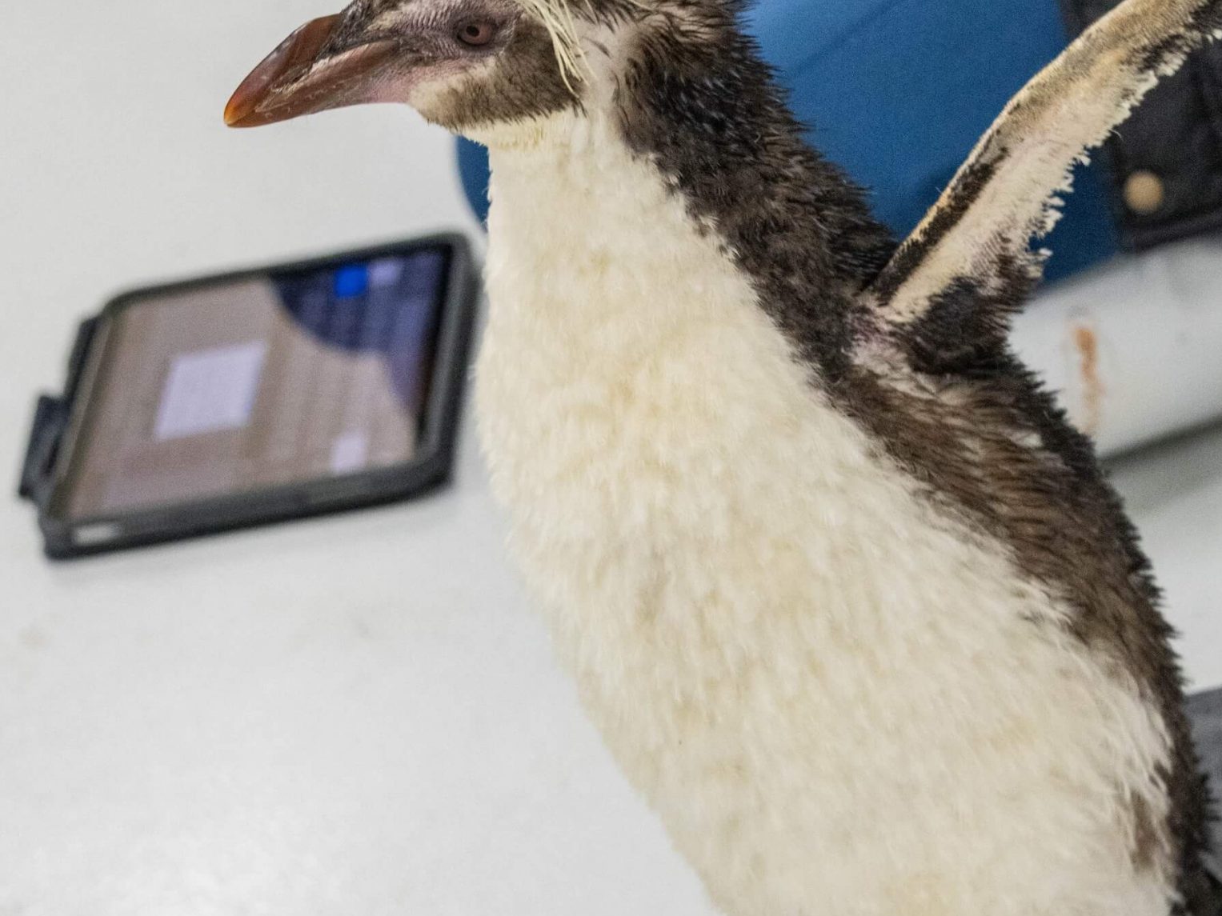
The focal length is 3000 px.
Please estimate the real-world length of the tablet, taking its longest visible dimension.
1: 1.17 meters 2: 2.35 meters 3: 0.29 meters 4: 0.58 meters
3: 0.29 meters
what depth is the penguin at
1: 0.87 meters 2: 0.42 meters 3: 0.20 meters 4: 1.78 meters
1: 0.87 meters
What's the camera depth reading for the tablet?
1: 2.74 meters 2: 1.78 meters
2: 1.78 meters
